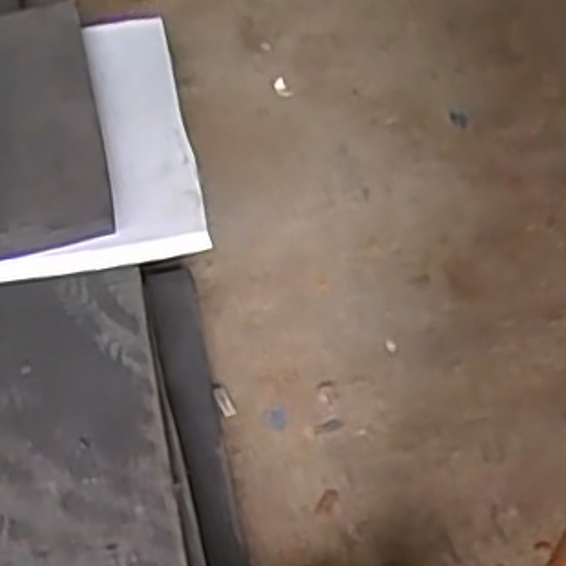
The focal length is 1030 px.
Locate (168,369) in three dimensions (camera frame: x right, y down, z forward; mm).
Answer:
(-69, 53, 624)

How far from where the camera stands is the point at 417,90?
910mm

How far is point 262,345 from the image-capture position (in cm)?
66.2

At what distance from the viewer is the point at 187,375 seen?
2.057 feet

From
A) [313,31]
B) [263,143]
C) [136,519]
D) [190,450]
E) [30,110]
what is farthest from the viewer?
[313,31]

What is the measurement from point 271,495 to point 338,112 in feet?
1.371

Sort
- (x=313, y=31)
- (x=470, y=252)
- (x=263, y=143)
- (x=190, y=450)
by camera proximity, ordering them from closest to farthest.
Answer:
(x=190, y=450) < (x=470, y=252) < (x=263, y=143) < (x=313, y=31)

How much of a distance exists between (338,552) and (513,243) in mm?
294

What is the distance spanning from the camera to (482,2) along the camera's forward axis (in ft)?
3.432

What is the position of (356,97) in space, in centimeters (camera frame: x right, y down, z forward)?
(6.6, -16.5, 90.8)

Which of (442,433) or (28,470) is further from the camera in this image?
(442,433)

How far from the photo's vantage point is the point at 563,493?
0.570 meters

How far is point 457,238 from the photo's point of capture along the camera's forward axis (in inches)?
29.55

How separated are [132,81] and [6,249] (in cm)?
20.3

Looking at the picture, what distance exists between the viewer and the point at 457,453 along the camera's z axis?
594 millimetres

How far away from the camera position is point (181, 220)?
57.9 cm

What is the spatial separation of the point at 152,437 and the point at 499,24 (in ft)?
2.143

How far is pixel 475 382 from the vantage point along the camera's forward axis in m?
0.636

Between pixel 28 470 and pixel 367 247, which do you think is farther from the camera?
pixel 367 247

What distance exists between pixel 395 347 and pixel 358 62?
393 mm

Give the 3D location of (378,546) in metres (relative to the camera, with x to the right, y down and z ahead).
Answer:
(0.051, 0.140, 0.551)

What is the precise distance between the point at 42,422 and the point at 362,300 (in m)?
0.245

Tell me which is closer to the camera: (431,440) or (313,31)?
(431,440)
